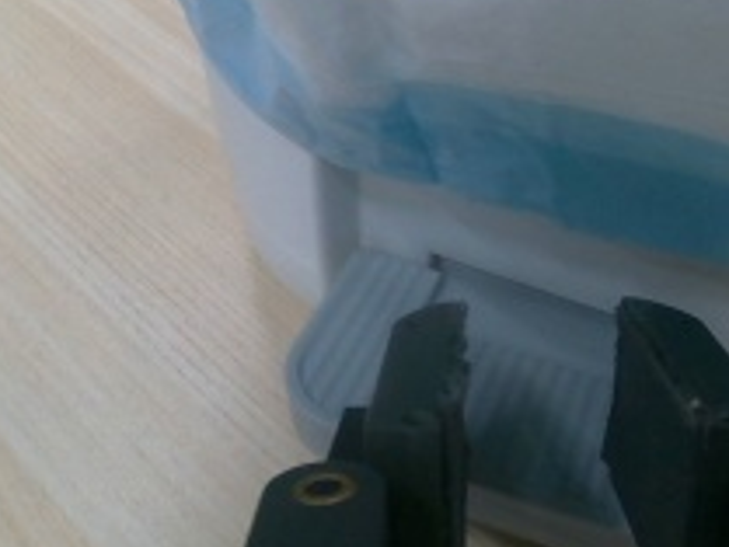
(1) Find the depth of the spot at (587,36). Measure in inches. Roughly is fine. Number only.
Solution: 3
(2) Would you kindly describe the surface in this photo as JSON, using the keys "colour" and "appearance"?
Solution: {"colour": "light beige", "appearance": "wood grain"}
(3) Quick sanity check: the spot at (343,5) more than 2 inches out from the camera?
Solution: yes
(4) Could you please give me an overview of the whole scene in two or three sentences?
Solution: A dark two-fingered gripper is in front of the lower part of a white object that stands on a light, wood-grained surface. A thin white and blue plastic-like covering hangs over the object, and a ribbed grey part sticks out at its base. The image is somewhat blurry.
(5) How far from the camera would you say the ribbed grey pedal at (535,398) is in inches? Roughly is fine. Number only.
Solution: 4
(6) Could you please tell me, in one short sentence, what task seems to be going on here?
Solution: The gripper appears to be reaching toward the base of a white container, perhaps to press the ribbed grey part there.
